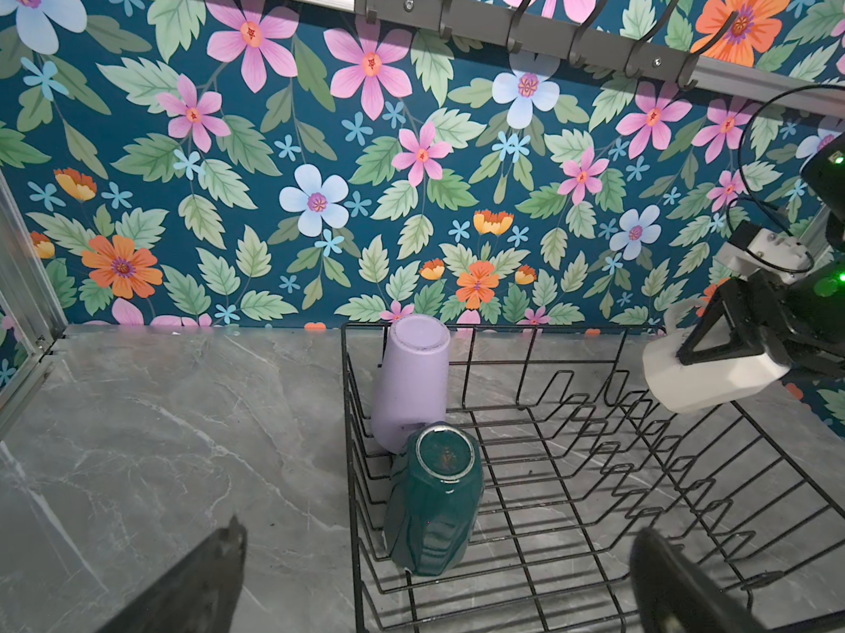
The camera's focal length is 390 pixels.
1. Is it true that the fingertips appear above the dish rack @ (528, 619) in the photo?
Yes.
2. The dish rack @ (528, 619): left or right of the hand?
right
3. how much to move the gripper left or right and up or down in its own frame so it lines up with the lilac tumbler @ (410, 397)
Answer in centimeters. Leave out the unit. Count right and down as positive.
[-2.2, 14.5]
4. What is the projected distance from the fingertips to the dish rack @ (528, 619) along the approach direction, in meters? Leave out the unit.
0.144
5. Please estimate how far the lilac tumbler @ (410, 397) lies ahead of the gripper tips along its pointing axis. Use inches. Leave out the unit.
10.1
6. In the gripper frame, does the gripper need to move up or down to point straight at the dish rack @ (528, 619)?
down
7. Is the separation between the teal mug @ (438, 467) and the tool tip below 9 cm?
No.
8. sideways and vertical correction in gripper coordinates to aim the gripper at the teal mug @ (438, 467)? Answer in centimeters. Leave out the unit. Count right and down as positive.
[0.4, 13.4]
